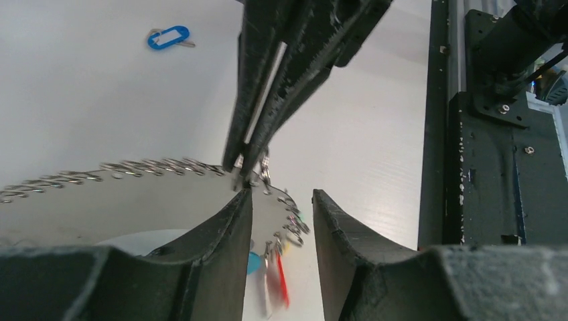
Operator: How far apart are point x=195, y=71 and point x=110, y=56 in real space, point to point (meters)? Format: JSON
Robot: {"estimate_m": 0.092}
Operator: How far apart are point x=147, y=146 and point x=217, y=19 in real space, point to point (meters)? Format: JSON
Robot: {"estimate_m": 0.189}
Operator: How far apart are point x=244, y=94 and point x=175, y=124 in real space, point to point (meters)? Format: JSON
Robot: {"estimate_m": 0.191}
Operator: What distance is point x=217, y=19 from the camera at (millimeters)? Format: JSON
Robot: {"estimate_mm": 353}
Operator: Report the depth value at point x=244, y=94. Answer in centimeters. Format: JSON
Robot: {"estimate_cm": 11.3}
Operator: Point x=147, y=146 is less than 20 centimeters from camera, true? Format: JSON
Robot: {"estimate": false}
